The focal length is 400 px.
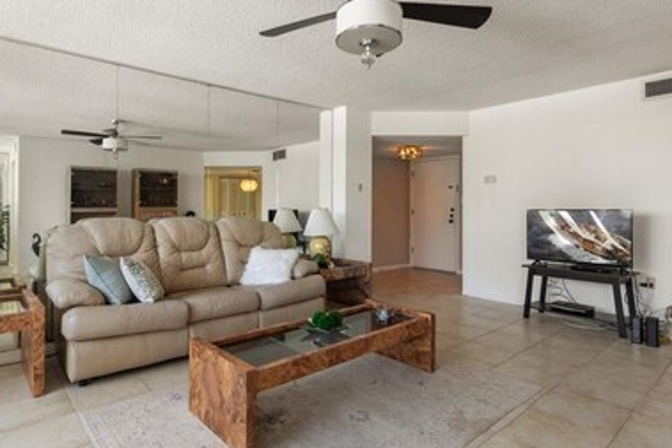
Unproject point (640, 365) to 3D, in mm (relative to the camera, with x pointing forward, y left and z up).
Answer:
(3283, -2294, -1040)

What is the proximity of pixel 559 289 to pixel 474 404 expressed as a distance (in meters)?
2.76

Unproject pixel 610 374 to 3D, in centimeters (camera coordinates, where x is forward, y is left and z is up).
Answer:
(310, -195, -105)

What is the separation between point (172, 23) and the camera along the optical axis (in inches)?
102

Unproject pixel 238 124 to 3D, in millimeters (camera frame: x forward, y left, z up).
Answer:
(5065, 1284, 1324)

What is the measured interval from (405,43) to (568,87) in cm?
230

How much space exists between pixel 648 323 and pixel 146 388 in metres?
4.08

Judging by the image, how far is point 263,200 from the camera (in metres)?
6.18

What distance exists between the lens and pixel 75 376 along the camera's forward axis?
258 cm

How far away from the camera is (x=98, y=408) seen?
7.85 ft

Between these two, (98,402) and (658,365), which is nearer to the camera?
(98,402)

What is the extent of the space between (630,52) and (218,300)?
3871 millimetres

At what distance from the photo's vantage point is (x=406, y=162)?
8.14 meters

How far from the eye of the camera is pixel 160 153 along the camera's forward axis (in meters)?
5.25

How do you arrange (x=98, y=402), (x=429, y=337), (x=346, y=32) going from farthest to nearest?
(x=429, y=337), (x=98, y=402), (x=346, y=32)

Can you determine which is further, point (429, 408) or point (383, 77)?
point (383, 77)

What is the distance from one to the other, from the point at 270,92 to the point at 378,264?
440 cm

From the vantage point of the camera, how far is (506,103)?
4.92 meters

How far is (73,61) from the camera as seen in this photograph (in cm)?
313

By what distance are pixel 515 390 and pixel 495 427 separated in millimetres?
541

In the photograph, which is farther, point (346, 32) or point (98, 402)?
point (98, 402)

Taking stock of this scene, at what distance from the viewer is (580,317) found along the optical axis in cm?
439

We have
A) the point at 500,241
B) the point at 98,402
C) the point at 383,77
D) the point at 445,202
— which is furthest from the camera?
the point at 445,202
